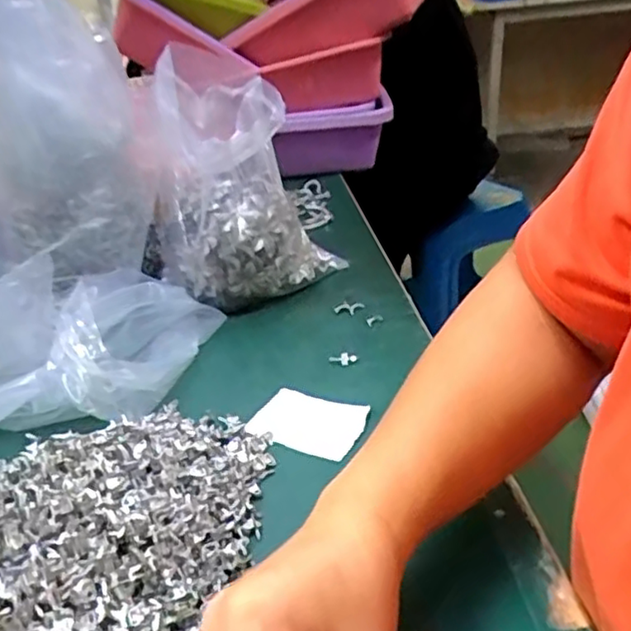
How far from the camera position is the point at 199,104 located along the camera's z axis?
59.0 cm

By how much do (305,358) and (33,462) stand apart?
231mm

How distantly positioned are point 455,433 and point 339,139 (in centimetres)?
59.6

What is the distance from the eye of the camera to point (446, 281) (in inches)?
54.50

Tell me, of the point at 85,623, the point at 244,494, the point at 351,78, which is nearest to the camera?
the point at 85,623

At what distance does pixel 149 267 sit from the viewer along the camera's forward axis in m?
0.646

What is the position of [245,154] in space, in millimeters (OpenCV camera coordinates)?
(-56, -128, 523)

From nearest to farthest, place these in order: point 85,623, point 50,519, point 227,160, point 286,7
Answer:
point 85,623
point 50,519
point 227,160
point 286,7

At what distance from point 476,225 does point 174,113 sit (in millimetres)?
927

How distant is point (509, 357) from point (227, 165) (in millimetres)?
296

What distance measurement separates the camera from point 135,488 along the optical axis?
36.4cm

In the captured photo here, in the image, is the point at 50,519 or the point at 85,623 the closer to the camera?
the point at 85,623

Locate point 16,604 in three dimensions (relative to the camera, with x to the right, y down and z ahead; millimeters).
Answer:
(-126, 122, 275)

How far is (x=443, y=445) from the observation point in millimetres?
298

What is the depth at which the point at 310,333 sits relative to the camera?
0.554m

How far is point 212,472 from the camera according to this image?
15.96 inches

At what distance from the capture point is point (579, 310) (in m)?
0.304

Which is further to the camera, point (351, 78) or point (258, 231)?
point (351, 78)

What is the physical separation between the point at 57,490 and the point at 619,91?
32.4 centimetres

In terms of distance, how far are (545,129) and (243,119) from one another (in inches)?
94.40

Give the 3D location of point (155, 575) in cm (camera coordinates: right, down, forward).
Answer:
(-7.8, 12.7, 32.0)

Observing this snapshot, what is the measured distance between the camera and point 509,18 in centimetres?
221.2

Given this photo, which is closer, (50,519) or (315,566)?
(315,566)
